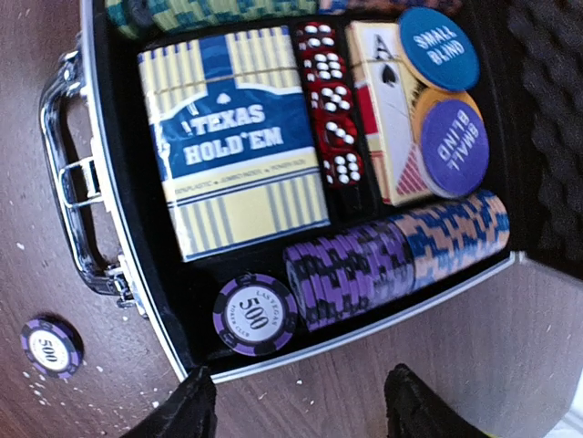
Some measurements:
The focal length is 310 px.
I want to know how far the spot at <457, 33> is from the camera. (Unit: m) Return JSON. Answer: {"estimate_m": 0.128}
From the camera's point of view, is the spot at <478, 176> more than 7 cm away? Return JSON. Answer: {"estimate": true}
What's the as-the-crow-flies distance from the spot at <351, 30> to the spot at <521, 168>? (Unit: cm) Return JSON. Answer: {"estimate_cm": 12.2}
